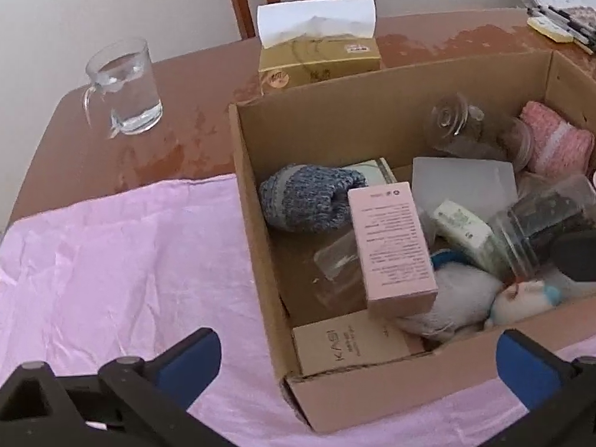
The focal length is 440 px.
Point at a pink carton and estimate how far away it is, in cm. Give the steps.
Location: (394, 246)
Opposite edges: (381, 185), (406, 315)
Span in the image = sqrt((406 - 381)^2 + (315 - 185)^2) = 132 px
Physical span ≈ 8.2 cm
Depth = focal length * physical span / span in the image = 440 * 8.2 / 132 = 27.3 cm
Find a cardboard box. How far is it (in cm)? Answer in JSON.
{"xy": [394, 87], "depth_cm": 33.2}
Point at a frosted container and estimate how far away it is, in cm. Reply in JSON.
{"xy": [464, 181], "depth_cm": 33.1}
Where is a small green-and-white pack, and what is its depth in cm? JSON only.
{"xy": [464, 229], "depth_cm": 27.4}
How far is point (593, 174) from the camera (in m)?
0.35
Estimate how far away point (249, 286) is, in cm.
32.7
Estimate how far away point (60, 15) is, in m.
0.84
